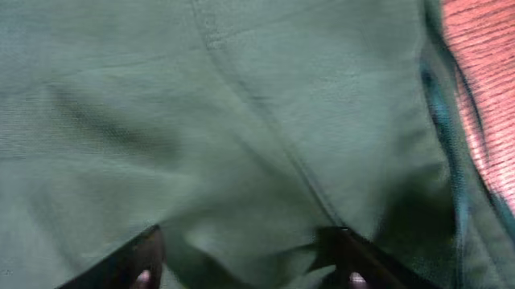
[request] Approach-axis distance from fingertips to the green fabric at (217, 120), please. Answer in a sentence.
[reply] To be level with the green fabric at (217, 120), the gripper must still advance 0.017 m.
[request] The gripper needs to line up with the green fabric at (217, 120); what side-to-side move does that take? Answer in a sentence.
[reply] The side-to-side move that centers the gripper on the green fabric at (217, 120) is 0.013 m left.
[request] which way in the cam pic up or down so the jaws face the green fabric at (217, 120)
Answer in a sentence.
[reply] In the wrist camera frame, the gripper points at the green fabric at (217, 120) by going up.
